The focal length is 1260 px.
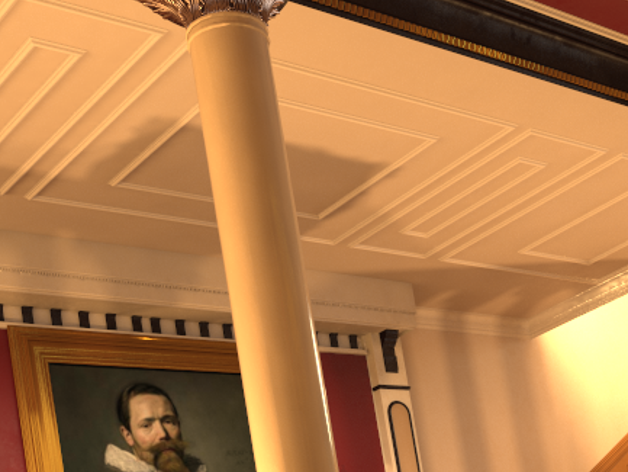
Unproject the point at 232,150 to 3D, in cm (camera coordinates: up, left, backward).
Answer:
(35, 35, -605)

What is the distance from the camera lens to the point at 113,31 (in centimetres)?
813

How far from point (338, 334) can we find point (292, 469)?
6985 mm

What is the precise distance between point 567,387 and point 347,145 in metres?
5.75

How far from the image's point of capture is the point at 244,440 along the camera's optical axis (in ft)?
37.2

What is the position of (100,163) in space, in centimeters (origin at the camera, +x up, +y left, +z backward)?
(44, 145, -963)

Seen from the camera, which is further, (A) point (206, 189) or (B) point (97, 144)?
(A) point (206, 189)

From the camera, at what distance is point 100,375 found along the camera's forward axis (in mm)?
10829

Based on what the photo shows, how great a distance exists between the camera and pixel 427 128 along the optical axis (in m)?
9.69

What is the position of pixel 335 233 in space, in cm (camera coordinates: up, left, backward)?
(2, -17, -1130)

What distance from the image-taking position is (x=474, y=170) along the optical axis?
10.5 metres

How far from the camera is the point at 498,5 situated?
26.2 ft

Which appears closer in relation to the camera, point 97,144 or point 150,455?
point 97,144

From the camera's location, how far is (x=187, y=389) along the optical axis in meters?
11.2

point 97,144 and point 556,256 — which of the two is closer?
point 97,144

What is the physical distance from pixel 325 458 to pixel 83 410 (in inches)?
212

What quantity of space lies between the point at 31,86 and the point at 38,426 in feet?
9.44

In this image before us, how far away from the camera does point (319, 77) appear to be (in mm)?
8798

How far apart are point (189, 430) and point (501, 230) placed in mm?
3264

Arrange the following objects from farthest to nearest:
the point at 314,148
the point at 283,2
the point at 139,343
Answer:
1. the point at 139,343
2. the point at 314,148
3. the point at 283,2

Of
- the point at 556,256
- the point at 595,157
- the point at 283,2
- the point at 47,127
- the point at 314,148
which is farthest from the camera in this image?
the point at 556,256

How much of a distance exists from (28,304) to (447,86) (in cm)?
381

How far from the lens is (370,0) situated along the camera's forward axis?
24.6 feet
